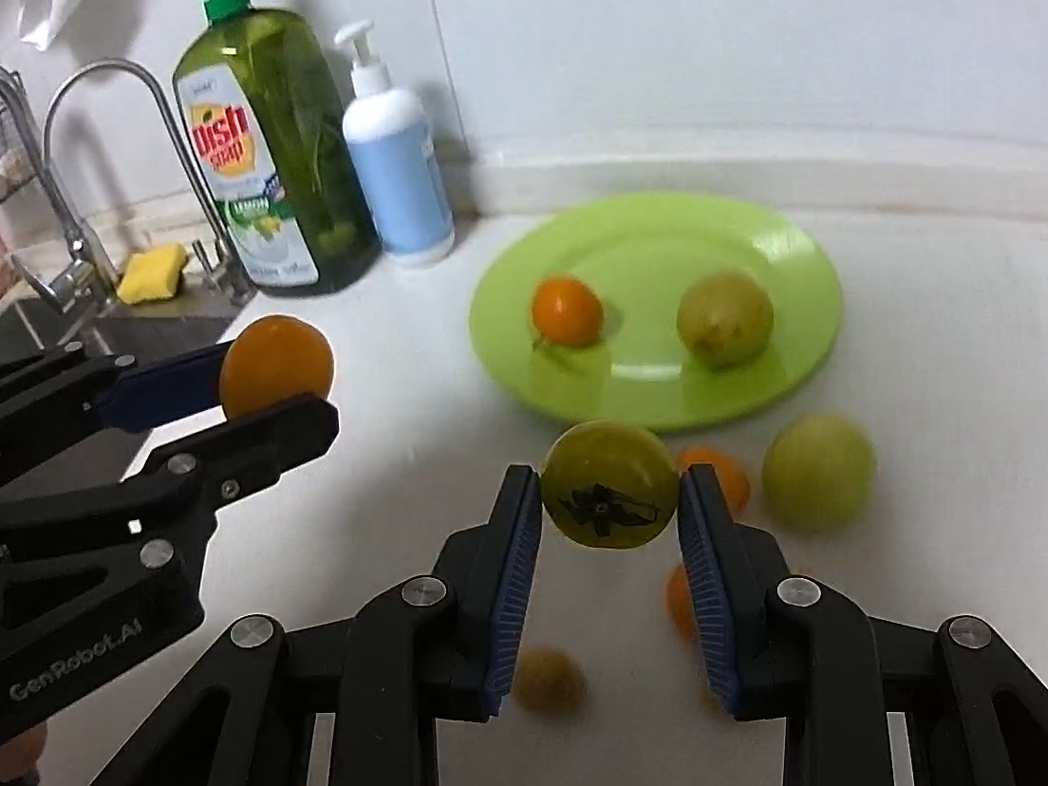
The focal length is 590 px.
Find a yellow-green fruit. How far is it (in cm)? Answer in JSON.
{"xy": [610, 482], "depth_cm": 11.4}
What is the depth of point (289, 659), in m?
0.064
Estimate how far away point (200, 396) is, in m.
0.142
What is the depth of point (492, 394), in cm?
32.2
